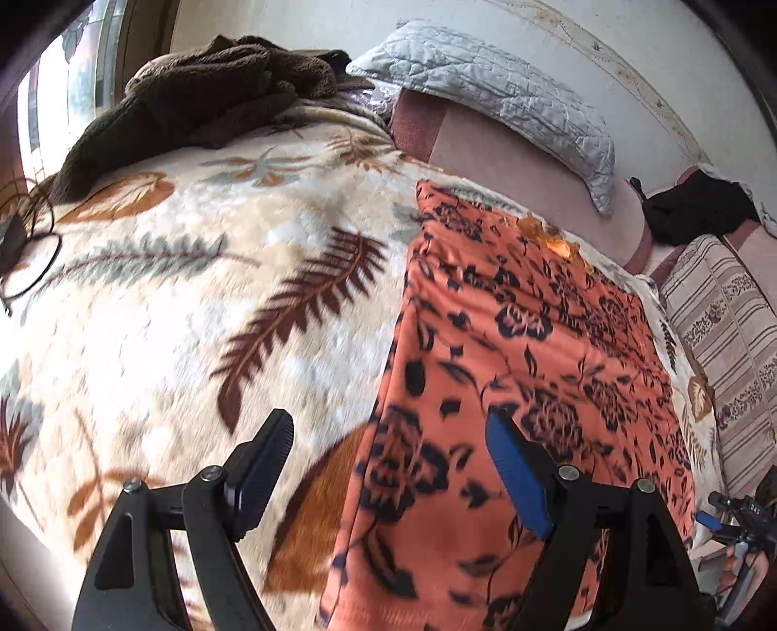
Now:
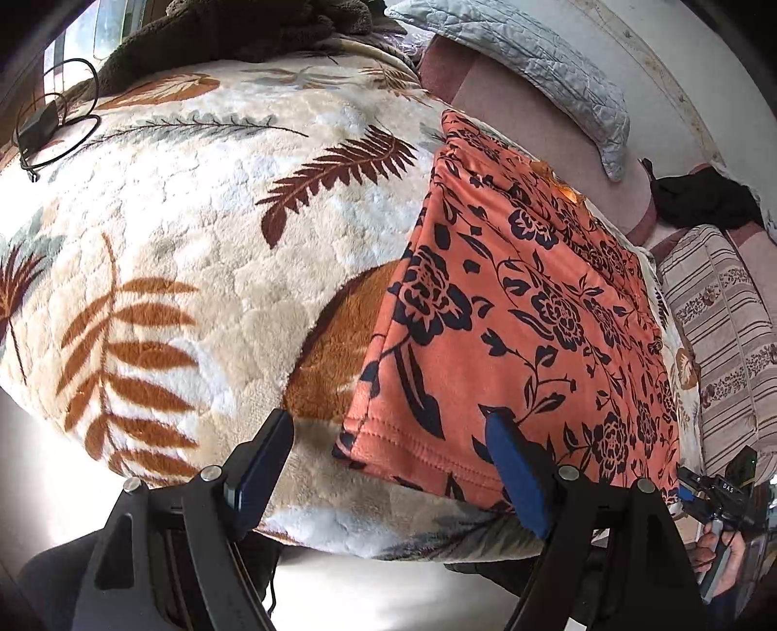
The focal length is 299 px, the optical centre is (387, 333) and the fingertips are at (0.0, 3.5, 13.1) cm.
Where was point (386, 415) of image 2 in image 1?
[355, 602]
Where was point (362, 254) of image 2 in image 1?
[325, 427]
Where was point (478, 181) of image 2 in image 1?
[457, 282]
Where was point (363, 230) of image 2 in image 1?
[324, 394]
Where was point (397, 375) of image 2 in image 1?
[365, 563]
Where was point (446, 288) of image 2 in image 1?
[419, 449]
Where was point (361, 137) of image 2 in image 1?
[320, 251]
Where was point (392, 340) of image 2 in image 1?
[359, 530]
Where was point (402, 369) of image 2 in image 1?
[371, 555]
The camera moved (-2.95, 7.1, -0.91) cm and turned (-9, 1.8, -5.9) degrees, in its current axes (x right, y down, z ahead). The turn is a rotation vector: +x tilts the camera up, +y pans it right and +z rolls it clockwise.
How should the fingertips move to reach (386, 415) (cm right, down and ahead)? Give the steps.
Match in image 1: (355, 602)
Lens distortion: too large to triangulate
Depth by eye ≈ 12.6 cm
Right of the camera = (x − centre x) × depth / focal length = (386 − 387) × 12.6 / 299 = 0.0 cm
Down from the camera = (y − centre y) × depth / focal length = (415 − 333) × 12.6 / 299 = 3.5 cm
From the fingertips = (right, down, depth) − fingertips = (0.0, 3.5, 12.6) − (0.0, 3.5, 13.1) = (0.0, 0.0, -0.5) cm
Would the fingertips close on that exact spot? yes
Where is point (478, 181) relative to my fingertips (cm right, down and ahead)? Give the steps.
Match in image 1: (457, 282)
Lens distortion: too large to triangulate
Depth by eye ≈ 25.1 cm
Right of the camera ≈ 8.7 cm
Down from the camera ≈ -14.6 cm
From the fingertips = (right, down, depth) − fingertips = (8.7, -14.6, 25.1) − (0.0, 3.5, 13.1) = (8.7, -18.1, 12.0) cm
Would the fingertips close on that exact spot? no
